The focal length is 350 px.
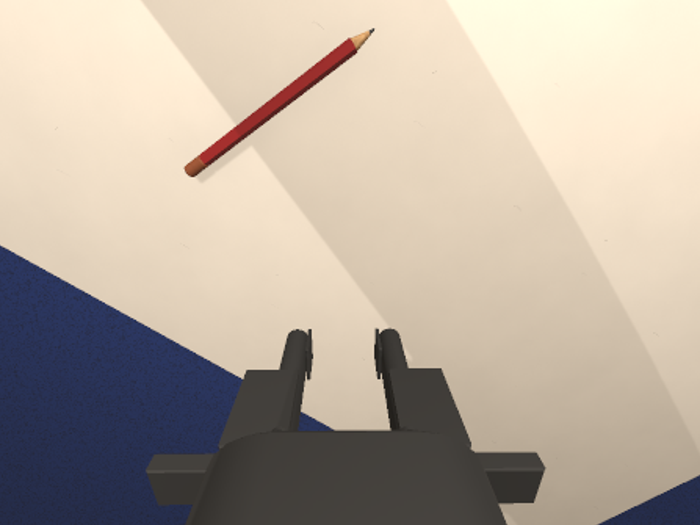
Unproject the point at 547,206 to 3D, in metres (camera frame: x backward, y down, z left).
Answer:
(-0.240, -0.038, -0.133)

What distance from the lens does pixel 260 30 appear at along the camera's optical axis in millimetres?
197

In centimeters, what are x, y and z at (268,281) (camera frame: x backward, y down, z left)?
(-26.4, 1.5, 6.3)

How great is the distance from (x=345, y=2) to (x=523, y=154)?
13.8 cm

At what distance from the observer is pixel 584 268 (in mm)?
259

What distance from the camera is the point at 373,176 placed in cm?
23.1

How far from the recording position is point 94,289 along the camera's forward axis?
267 mm

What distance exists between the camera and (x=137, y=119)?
21.6 centimetres

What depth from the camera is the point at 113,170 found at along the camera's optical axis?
0.229m

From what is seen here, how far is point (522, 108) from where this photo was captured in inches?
8.45

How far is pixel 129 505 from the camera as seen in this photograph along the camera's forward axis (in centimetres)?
154.1

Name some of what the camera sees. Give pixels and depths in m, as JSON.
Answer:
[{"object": "pencil", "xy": [277, 102], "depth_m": 0.205}]

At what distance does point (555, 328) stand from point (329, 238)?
195 mm

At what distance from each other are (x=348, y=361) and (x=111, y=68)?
0.261 metres

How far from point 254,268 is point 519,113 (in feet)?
0.666

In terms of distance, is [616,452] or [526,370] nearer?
[526,370]
